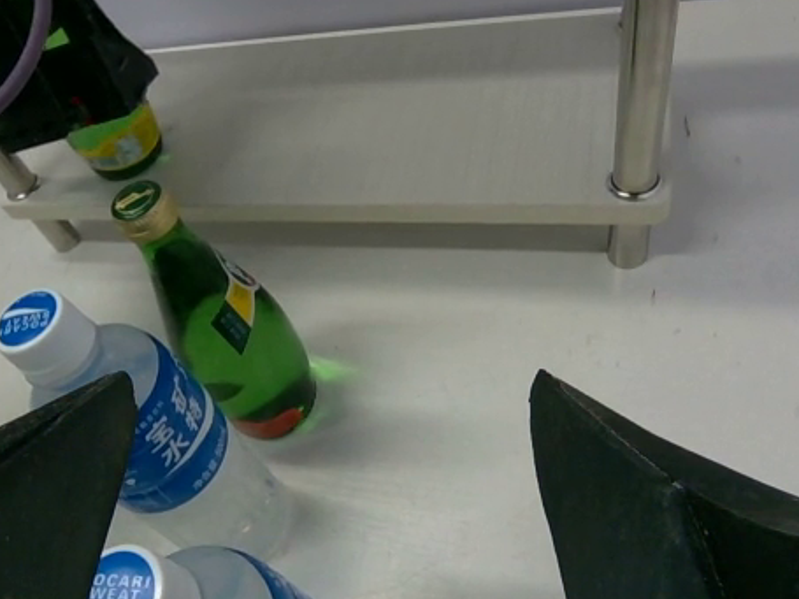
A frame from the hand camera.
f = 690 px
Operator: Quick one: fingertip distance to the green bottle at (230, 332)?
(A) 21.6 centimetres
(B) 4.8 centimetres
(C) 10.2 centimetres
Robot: A
